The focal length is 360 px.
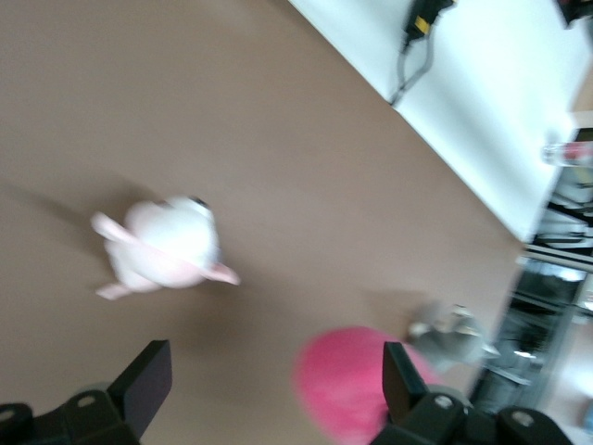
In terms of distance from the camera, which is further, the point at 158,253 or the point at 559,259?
the point at 559,259

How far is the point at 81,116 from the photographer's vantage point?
465 mm

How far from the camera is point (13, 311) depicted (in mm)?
463

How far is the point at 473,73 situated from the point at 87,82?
83.1cm

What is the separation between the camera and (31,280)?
46.7 centimetres

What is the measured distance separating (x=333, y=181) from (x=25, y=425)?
0.634 meters

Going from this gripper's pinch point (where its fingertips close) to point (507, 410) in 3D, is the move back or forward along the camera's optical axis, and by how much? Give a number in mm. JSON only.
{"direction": "back", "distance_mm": 65}

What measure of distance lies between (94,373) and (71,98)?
0.387 meters

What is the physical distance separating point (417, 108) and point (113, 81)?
59.9 centimetres

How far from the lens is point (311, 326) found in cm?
73.1

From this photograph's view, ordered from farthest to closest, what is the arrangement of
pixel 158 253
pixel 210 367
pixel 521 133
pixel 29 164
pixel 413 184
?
pixel 521 133 > pixel 413 184 > pixel 210 367 > pixel 29 164 > pixel 158 253

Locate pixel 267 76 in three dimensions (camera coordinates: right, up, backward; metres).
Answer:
(-0.053, 0.248, -0.592)

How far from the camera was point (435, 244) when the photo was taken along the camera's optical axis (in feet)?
2.946

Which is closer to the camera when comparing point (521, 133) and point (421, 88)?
point (421, 88)

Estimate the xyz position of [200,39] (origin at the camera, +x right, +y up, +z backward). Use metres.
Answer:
(-0.146, 0.276, -0.526)

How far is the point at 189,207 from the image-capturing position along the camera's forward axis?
0.426 m

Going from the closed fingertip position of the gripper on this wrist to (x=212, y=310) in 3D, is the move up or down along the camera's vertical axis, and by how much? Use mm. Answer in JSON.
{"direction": "down", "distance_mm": 80}

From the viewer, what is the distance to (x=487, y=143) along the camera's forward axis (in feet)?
3.107

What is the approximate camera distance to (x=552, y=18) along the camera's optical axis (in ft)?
3.310

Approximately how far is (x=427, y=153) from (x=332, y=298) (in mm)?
401

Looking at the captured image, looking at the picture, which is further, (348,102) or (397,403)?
(348,102)

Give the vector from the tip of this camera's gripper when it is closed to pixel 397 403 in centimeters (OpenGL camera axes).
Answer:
(4.5, 0.0, 3.9)

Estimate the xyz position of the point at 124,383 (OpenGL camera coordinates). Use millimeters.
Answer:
(-58, -52, -118)

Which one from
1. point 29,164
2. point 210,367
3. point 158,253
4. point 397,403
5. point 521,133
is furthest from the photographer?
point 521,133

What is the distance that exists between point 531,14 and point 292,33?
2.505ft

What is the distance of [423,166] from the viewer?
830 millimetres

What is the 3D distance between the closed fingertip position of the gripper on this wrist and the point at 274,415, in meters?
0.638
